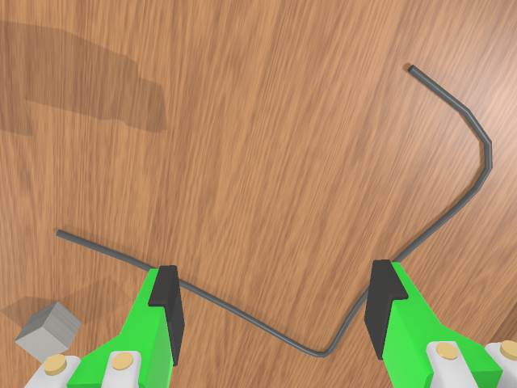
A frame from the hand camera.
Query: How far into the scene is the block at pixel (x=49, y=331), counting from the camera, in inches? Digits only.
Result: 10.0
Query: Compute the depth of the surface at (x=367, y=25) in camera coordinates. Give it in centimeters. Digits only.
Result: 19.8
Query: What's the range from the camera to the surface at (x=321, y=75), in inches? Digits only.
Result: 8.2
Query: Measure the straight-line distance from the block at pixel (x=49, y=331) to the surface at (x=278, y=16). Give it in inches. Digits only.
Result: 9.4
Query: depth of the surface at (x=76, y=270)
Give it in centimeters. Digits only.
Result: 26.1
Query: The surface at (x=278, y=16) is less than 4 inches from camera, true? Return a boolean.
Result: False
